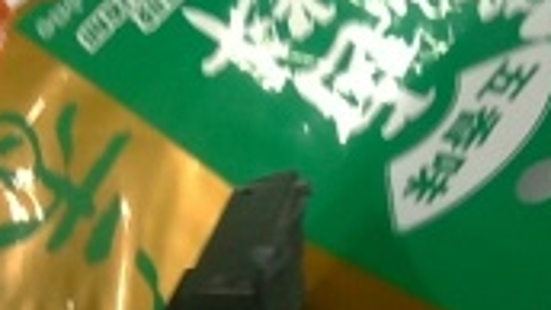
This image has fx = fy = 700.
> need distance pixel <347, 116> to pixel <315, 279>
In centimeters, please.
About 3.1 centimeters.
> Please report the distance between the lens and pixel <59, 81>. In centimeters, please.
About 14.6 centimeters.
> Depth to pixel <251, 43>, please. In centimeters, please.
About 13.6 centimeters.
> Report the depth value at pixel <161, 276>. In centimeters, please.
About 12.2 centimeters.
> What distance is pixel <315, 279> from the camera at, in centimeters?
About 11.3 centimeters.
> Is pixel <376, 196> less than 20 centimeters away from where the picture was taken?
Yes.
